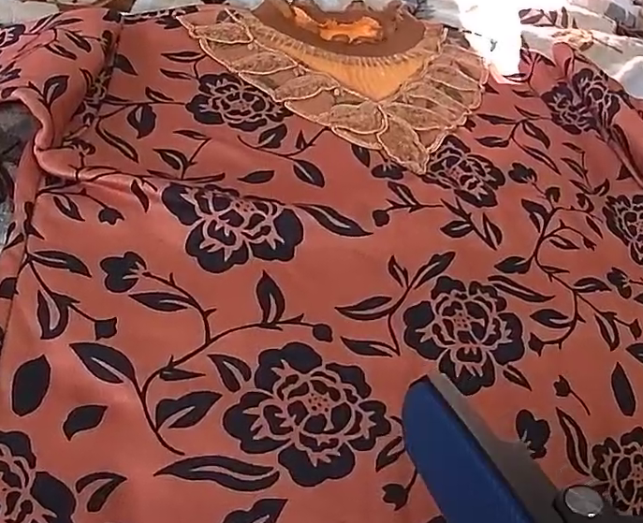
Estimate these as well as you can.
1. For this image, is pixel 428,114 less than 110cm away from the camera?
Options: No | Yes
Yes
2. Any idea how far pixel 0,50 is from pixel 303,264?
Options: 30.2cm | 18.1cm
30.2cm
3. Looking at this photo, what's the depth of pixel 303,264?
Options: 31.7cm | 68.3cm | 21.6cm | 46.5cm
31.7cm
